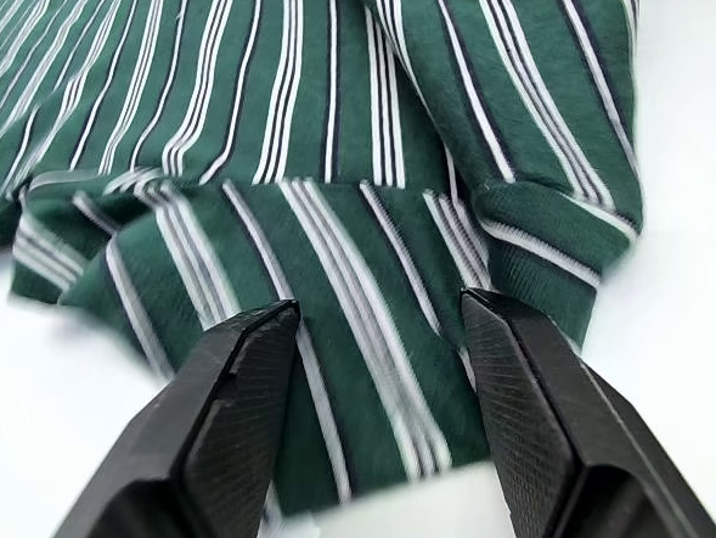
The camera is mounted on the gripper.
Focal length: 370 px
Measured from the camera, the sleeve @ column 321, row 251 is one hundred thirteen millimetres away.
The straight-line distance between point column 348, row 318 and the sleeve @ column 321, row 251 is twenty-four millimetres.
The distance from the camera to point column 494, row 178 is one hundred three millimetres.
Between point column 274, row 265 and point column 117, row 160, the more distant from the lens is point column 117, row 160.
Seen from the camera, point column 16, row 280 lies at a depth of one hundred twenty-five millimetres.
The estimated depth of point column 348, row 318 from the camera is one hundred one millimetres.
